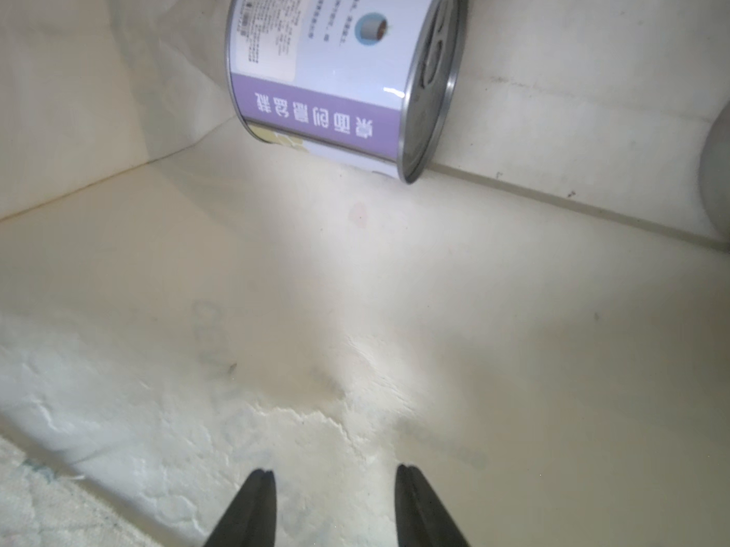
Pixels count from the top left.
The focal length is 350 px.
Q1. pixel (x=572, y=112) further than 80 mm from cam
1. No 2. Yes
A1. 2

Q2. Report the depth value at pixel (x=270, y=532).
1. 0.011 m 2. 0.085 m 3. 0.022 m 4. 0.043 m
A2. 2

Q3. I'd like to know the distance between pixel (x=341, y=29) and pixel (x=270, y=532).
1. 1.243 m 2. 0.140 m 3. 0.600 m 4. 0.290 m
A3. 2

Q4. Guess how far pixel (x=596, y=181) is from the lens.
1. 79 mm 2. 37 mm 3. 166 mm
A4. 3

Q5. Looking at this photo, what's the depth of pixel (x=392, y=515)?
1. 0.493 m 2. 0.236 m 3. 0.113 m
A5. 3

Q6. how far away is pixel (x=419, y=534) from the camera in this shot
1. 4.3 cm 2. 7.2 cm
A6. 2

